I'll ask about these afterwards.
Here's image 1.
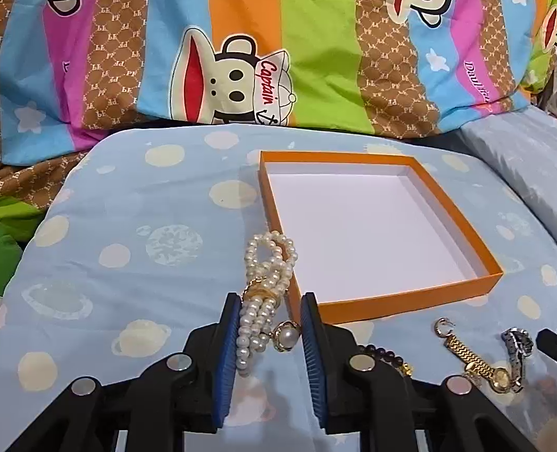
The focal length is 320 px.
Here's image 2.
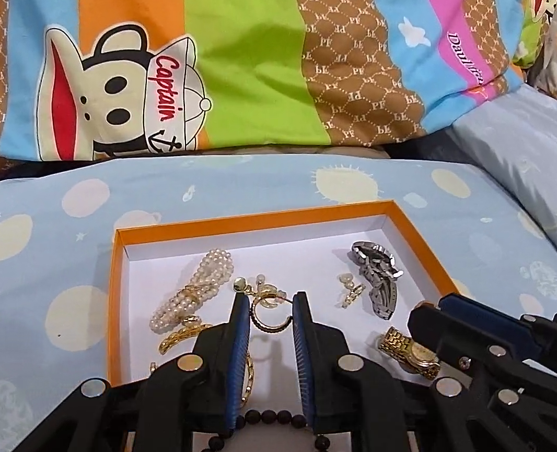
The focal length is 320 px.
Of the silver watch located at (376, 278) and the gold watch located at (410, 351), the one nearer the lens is the gold watch.
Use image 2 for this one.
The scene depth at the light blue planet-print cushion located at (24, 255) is 194 mm.
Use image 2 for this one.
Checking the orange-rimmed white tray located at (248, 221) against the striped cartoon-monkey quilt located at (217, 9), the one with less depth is the orange-rimmed white tray.
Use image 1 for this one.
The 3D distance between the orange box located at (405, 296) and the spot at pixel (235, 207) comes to 185 mm.
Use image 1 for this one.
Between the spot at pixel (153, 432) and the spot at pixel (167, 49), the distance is 542 mm.
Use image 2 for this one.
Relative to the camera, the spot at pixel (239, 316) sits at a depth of 102 mm.
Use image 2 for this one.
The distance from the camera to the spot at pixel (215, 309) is 191 mm.
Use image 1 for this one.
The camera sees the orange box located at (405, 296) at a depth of 231 mm.
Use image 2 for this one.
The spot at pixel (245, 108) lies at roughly 369 mm from the camera.
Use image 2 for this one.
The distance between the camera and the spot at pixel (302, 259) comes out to 227 mm.
